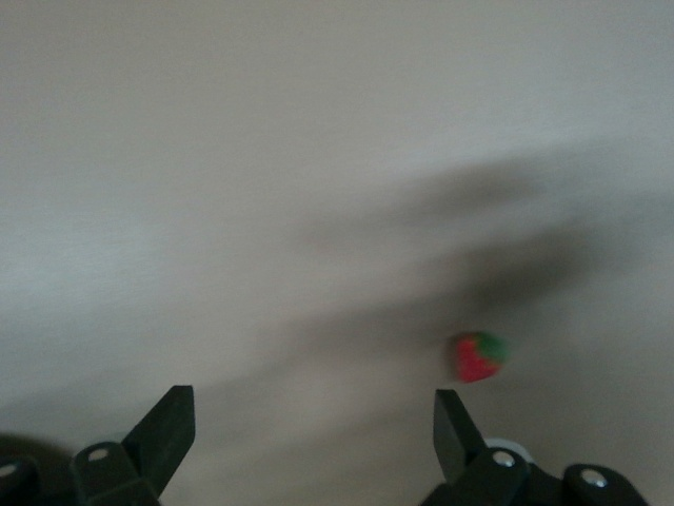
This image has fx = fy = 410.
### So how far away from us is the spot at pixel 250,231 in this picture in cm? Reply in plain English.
The camera is 27.0 cm from the spot at pixel 250,231.

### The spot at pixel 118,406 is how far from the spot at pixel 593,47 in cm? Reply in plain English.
41.8 cm

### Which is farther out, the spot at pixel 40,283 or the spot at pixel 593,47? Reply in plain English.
The spot at pixel 593,47.

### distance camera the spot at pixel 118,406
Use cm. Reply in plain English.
Estimated at 26.2 cm.

